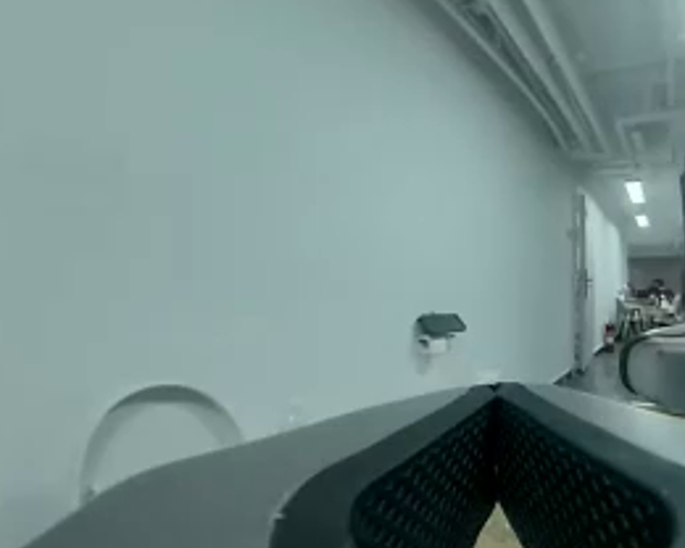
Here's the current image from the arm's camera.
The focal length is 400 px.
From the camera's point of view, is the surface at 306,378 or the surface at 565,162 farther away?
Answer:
the surface at 565,162
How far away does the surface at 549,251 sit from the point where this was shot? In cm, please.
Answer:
305 cm
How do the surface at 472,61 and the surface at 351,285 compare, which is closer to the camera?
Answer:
the surface at 351,285
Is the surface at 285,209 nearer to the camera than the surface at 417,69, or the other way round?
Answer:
the surface at 285,209
